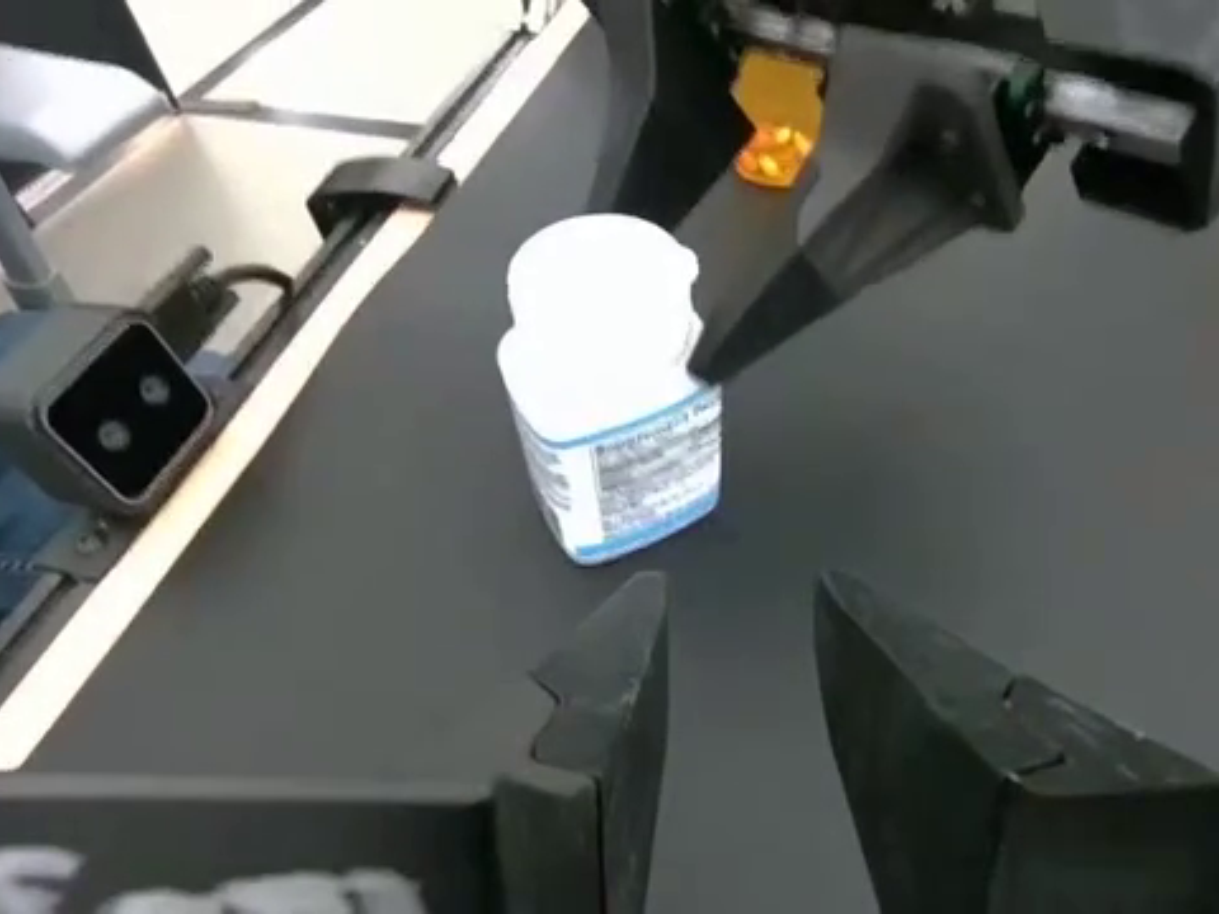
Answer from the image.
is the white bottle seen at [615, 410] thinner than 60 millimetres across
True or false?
True.
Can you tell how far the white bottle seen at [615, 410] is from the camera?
Looks like 7.2 inches.
